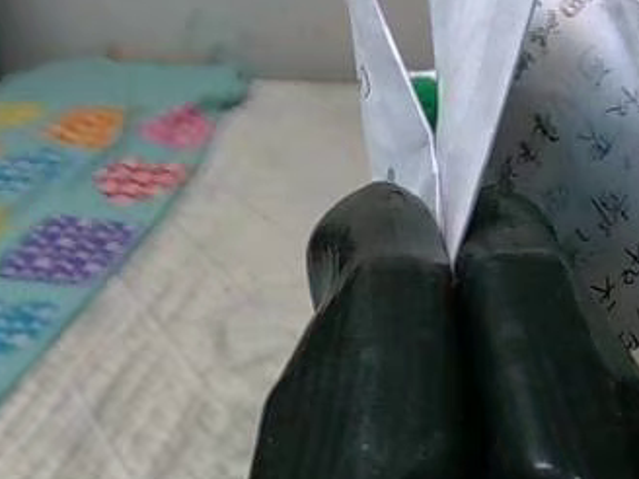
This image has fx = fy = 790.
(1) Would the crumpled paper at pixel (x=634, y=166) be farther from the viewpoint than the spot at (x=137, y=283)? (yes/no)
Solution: No.
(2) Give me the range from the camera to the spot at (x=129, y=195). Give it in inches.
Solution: About 39.6 inches.
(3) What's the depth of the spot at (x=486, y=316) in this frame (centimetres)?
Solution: About 6.8 centimetres.
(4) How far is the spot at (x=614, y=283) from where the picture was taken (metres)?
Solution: About 0.109 metres.
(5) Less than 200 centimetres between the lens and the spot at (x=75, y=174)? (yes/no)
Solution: Yes.
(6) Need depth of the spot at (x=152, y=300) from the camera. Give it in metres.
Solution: About 0.818 metres.
